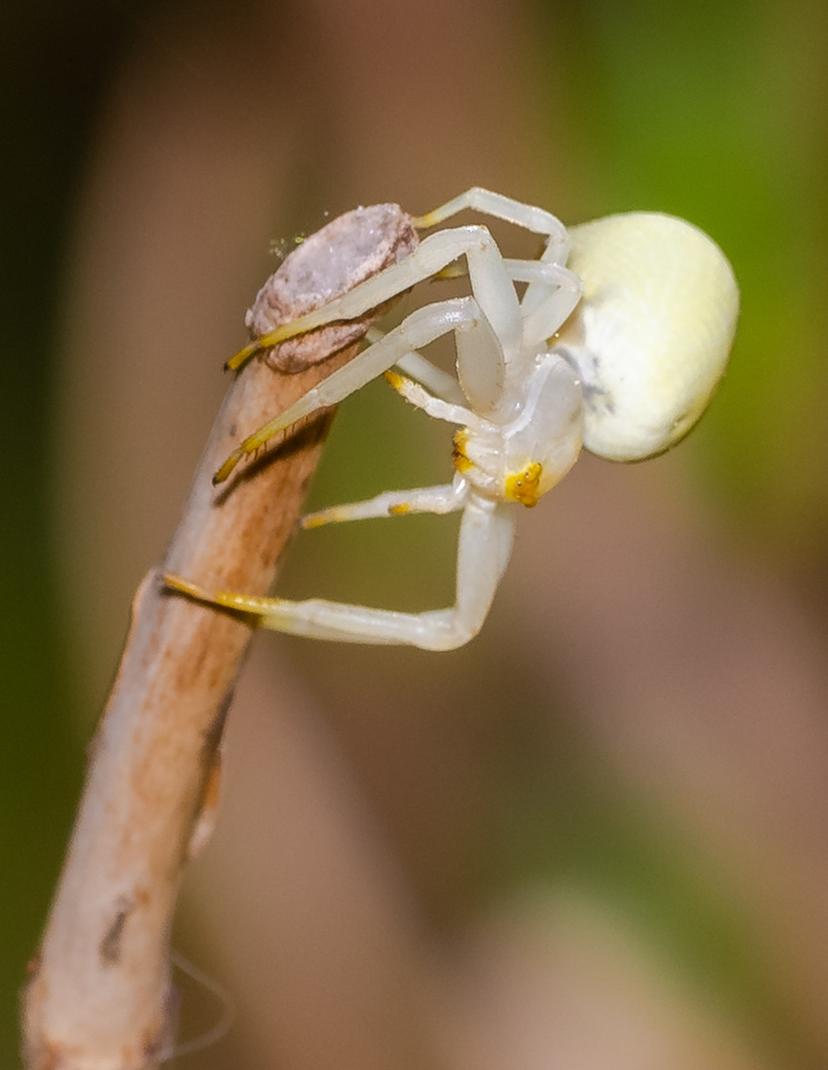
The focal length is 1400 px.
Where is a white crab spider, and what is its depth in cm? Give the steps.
Position in the image: (516, 385)
Opposite edges: (258, 616), (699, 231)
Apparent size = √((699 - 258)² + (616 - 231)²) = 585 px
Real size ≈ 1.2 cm
Depth = focal length × real size / apparent size = 1400 × 1.2 / 585 = 2.9 cm
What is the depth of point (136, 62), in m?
0.041
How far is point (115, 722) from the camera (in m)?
0.027
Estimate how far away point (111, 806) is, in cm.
2.7
